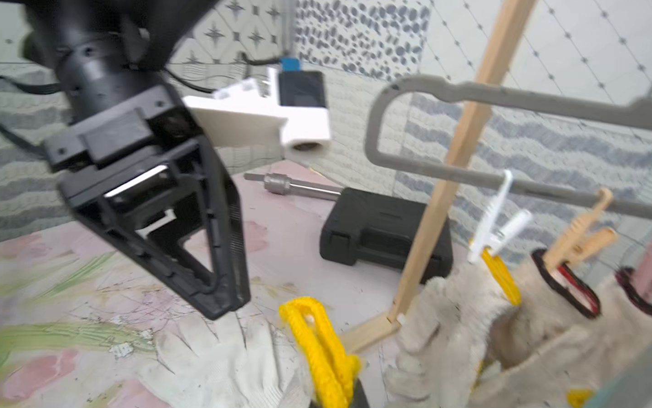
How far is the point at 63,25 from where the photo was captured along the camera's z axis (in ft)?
0.572

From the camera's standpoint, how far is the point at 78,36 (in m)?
0.175

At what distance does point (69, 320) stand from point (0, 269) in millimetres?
181

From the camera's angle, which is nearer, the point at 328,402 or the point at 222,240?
the point at 328,402

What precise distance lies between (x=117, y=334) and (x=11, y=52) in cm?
45.3

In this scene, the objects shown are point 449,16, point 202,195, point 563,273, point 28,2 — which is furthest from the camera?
point 449,16

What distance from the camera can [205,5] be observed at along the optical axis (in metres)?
0.190

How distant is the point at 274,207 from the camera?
71.4cm

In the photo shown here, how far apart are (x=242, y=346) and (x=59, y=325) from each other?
0.801 ft

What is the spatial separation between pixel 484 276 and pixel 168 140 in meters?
0.244

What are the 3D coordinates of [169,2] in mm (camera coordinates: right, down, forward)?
(-87, -103, 178)

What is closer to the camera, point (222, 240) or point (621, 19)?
point (222, 240)

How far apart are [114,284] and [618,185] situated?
80.6 cm

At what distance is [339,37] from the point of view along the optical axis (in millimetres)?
772

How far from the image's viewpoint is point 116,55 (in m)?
0.178

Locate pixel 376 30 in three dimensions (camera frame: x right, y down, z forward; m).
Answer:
(0.113, -0.355, 0.699)

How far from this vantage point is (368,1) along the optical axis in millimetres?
694

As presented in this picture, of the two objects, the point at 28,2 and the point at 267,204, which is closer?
the point at 28,2

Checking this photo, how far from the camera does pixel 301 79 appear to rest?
0.647 ft

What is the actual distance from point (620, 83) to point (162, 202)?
619 mm

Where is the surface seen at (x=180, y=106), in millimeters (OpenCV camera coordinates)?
(-69, -43, 151)

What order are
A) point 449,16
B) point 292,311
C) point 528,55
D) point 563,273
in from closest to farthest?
point 292,311, point 563,273, point 528,55, point 449,16

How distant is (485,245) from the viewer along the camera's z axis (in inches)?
10.00
